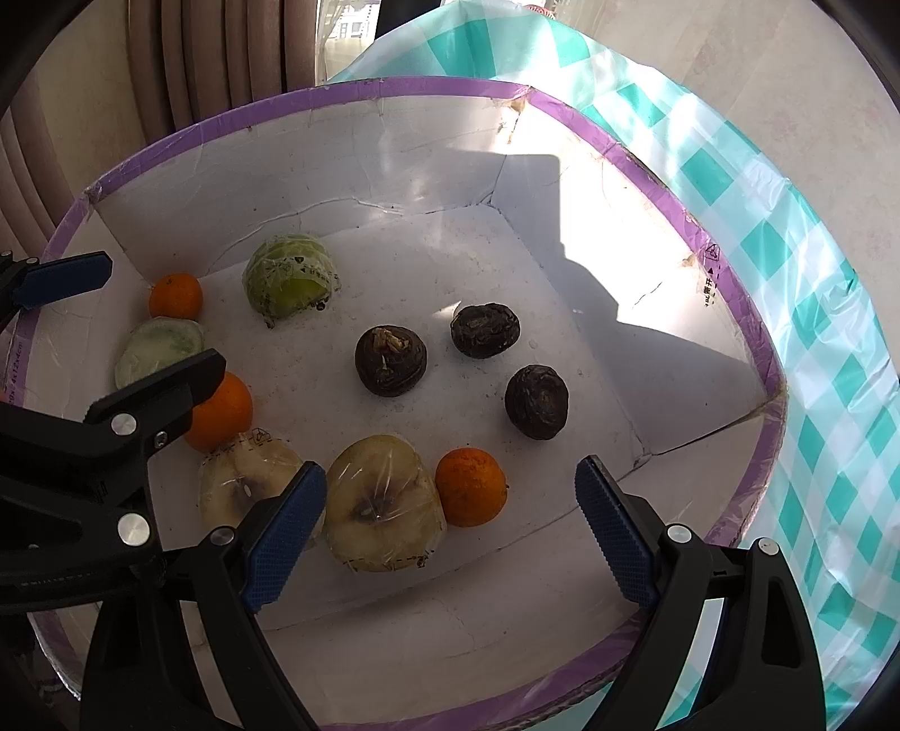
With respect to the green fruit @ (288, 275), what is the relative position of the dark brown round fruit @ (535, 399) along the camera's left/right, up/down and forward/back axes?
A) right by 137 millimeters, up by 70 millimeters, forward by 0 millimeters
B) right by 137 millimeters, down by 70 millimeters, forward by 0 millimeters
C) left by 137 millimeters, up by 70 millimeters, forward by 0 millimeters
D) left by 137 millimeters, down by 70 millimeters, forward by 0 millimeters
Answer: B) right by 137 millimeters, down by 70 millimeters, forward by 0 millimeters
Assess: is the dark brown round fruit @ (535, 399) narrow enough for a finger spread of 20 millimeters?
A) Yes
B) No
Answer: B) No
